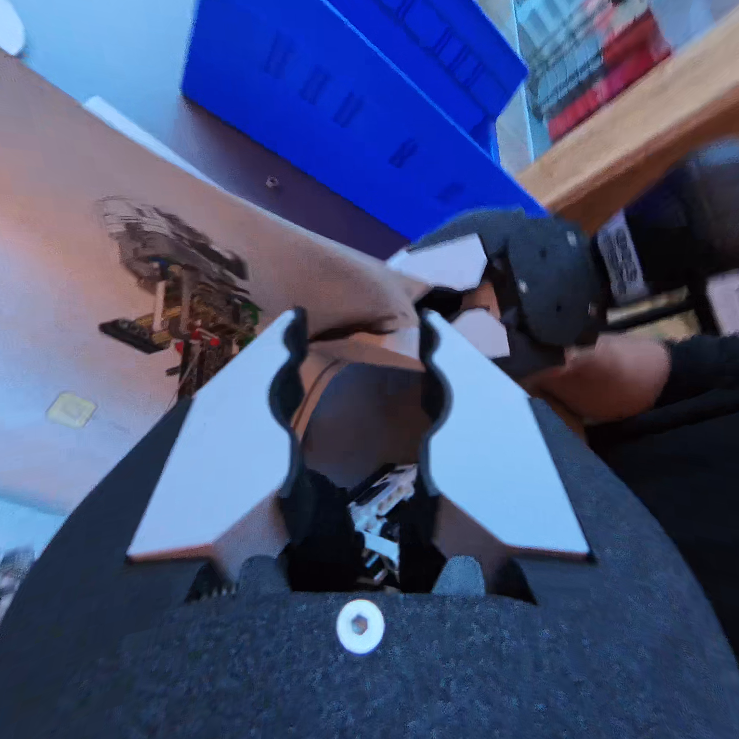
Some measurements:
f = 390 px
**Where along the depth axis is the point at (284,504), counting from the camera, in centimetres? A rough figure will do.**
7 cm.

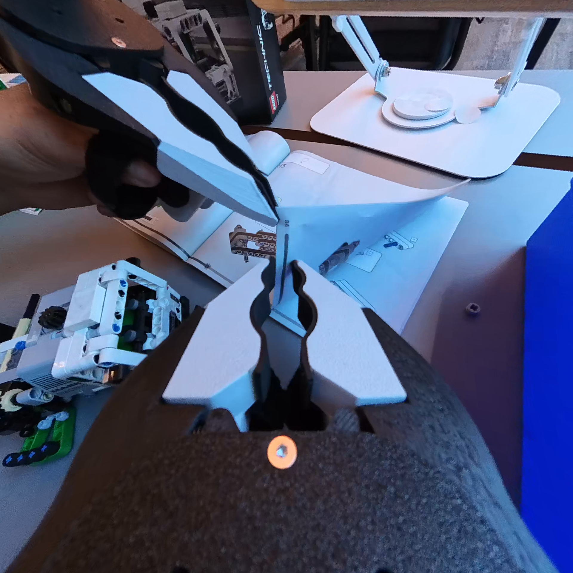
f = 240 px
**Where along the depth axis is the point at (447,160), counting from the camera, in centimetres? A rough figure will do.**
23 cm.

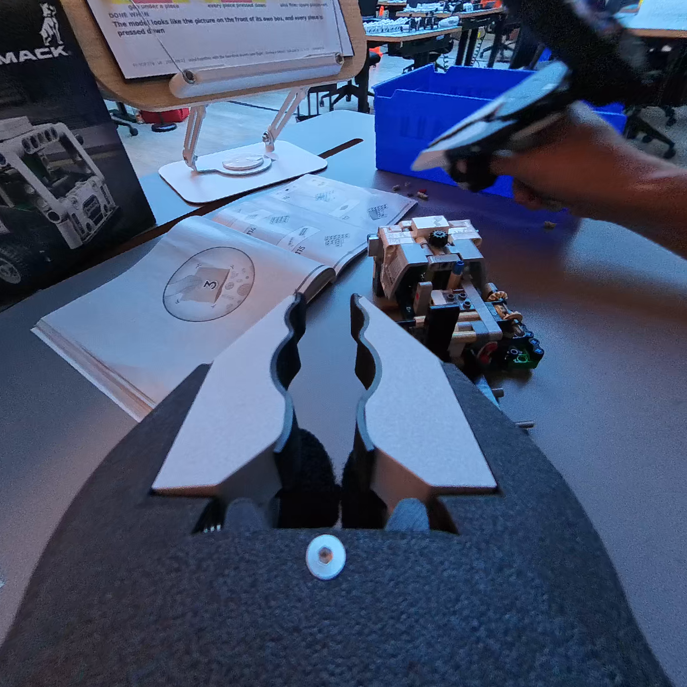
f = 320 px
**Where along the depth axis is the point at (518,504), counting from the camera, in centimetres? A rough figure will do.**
6 cm.

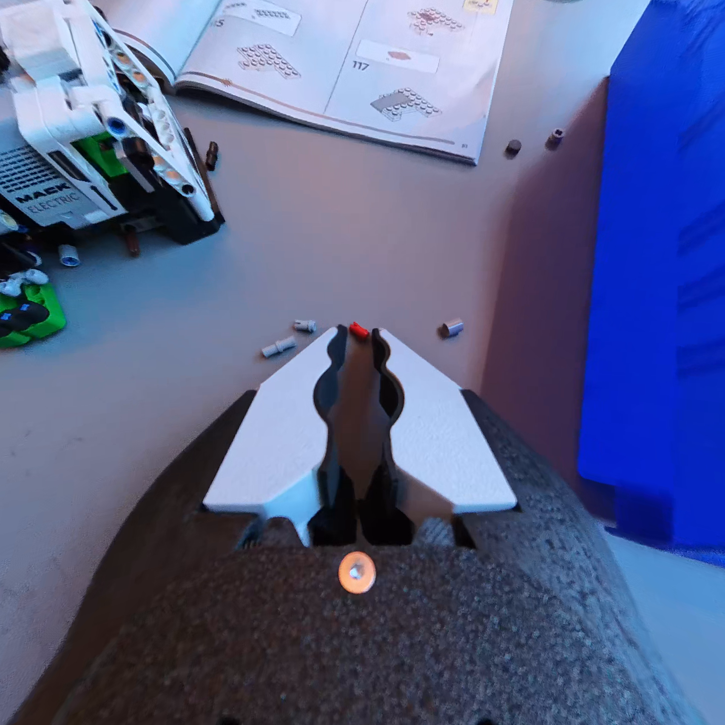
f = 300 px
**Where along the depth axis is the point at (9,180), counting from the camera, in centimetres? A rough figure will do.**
11 cm.

